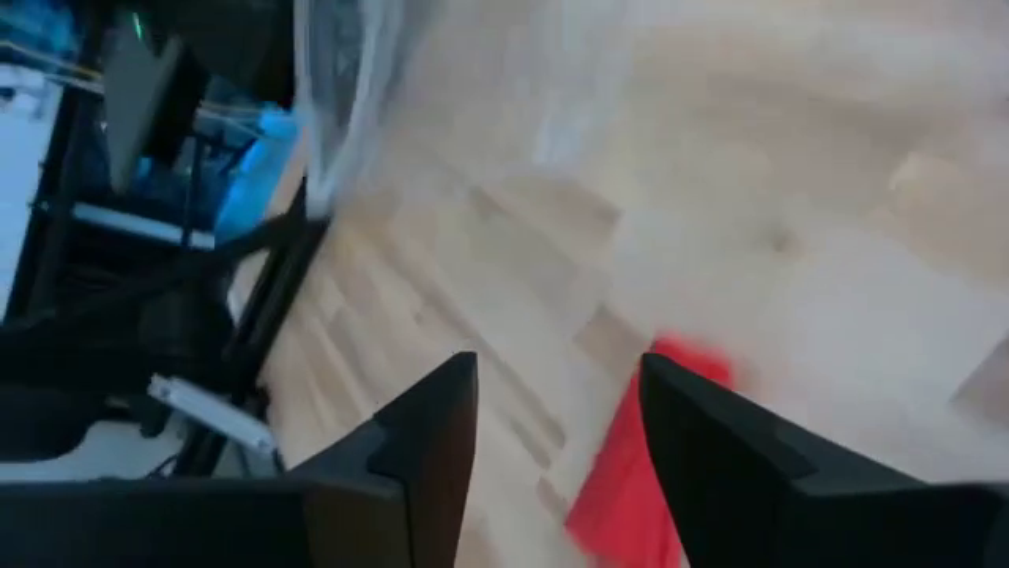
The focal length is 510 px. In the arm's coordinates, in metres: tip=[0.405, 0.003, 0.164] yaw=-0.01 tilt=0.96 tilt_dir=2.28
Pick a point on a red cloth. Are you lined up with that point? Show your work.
Red cloth: pixel (621, 529)
Going straight down, the gripper lands at: (800, 412)
Gap right in the image ≈ -0.093 m
Gap up in the image ≈ -0.058 m
Image right, in the arm's axes = (cos(yaw), sin(yaw)) = (cos(-0.01), sin(-0.01)) = (1.000, -0.010)
Image up, in the arm's axes = (-sin(yaw), cos(yaw)) = (0.010, 1.000)
Move = gap right · image right + gap up · image up = -0.093 · (1.000, -0.010) + (-0.058) · (0.010, 1.000) = (-0.094, -0.057) m
Target = tip + move = (0.405, 0.003) + (-0.094, -0.057) = (0.311, -0.054) m
Length of the move = √((-0.094)² + (-0.057)²) = 0.110 m
Lined up (within 0.02 m)? 0.110 ≥ 0.02, so no
